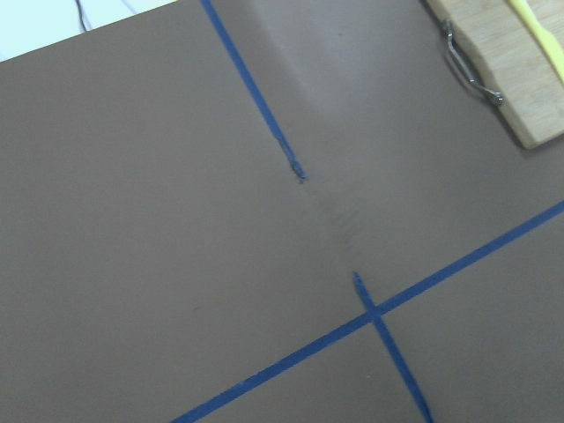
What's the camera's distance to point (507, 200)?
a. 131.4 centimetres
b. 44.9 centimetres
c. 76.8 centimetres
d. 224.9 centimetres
b.
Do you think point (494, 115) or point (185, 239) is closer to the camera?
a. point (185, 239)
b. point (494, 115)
a.
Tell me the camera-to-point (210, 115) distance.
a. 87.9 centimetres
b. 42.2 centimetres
b.
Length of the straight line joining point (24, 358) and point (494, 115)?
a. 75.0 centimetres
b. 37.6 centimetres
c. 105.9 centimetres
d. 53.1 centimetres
d.
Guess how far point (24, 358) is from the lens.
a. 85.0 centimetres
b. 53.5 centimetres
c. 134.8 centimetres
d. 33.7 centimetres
d.
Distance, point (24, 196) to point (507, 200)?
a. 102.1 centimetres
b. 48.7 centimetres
b.
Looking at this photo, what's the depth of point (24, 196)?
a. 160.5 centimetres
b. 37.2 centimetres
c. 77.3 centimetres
b.
